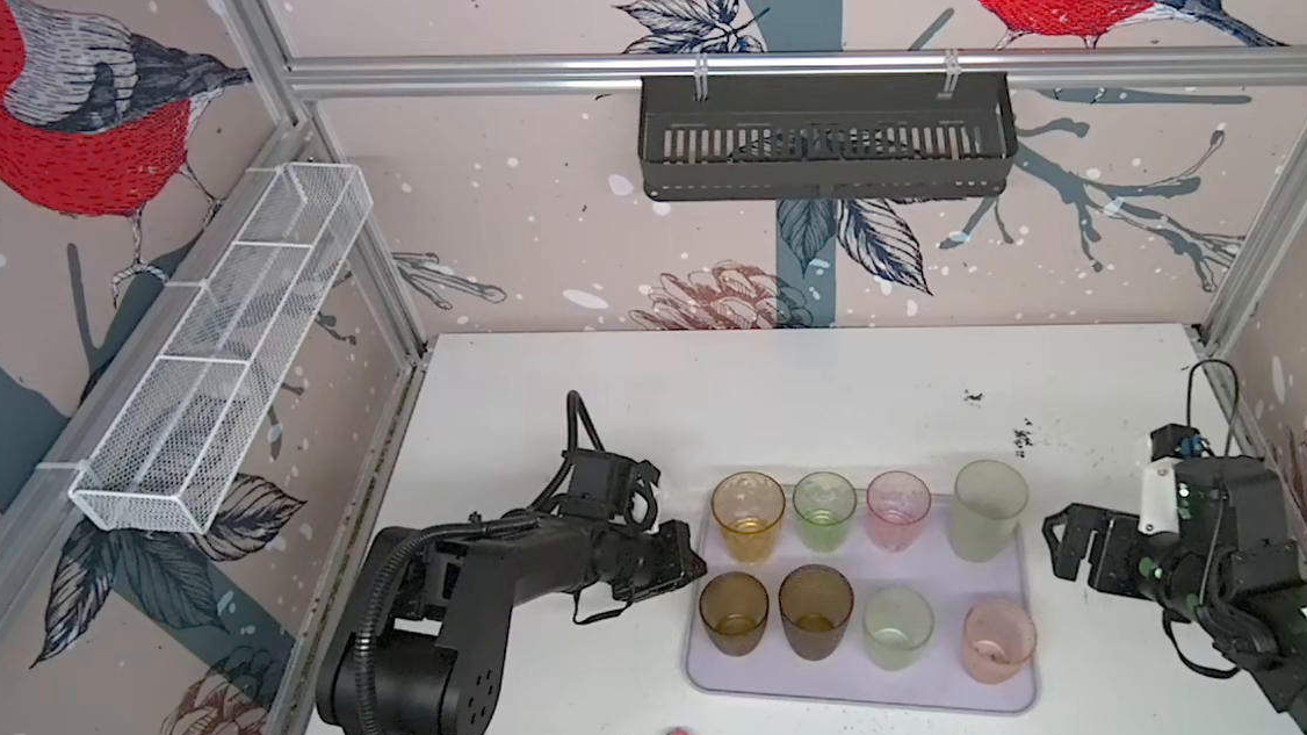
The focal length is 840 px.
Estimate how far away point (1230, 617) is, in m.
0.553
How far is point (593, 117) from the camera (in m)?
1.015
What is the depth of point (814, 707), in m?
0.886
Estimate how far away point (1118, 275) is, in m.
1.201
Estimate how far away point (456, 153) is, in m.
1.047
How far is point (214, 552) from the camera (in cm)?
85.3
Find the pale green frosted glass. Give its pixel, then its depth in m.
(984, 496), 0.931 m
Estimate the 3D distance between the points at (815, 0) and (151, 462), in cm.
77.8
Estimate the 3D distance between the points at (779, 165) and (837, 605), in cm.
54.8
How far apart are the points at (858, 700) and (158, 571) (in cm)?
68.5
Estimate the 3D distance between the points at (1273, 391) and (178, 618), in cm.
129.4
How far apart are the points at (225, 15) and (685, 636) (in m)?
0.805
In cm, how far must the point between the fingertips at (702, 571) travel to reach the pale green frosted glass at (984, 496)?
33.3
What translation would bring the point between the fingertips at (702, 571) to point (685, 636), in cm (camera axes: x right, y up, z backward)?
-1.4, -6.0, 5.8
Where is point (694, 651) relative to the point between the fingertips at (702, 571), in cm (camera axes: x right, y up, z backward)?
-0.3, -7.4, 6.8
